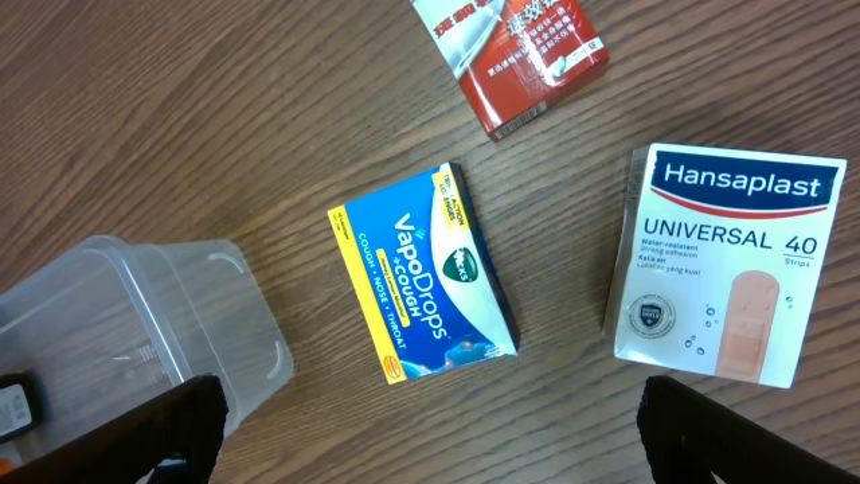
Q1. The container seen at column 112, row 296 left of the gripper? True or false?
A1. True

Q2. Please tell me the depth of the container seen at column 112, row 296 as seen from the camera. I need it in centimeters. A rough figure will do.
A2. Roughly 35 centimetres

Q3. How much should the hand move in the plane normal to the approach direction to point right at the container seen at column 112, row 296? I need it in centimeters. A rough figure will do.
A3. 26 centimetres to the left / 12 centimetres down

